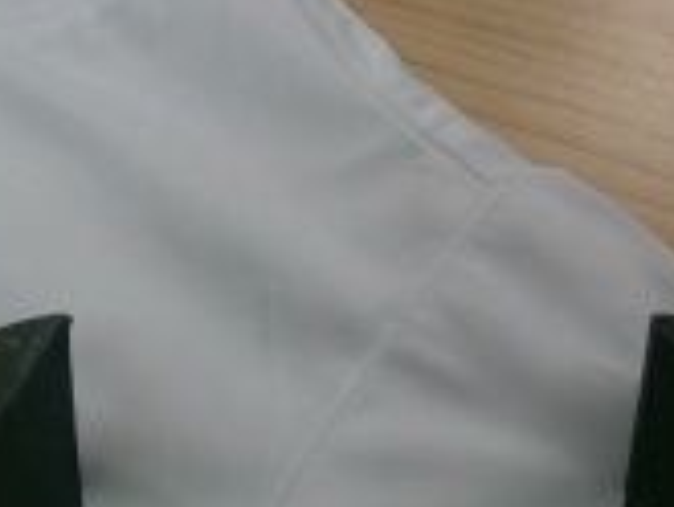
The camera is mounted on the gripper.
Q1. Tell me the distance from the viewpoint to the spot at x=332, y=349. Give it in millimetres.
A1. 98

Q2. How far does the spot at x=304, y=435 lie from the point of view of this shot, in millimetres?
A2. 93

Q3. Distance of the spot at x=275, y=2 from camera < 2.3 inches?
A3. No.

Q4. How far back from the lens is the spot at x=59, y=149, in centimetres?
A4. 11.6

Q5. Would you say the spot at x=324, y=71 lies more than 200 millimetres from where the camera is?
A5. No.

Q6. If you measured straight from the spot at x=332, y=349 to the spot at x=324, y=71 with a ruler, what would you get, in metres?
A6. 0.042

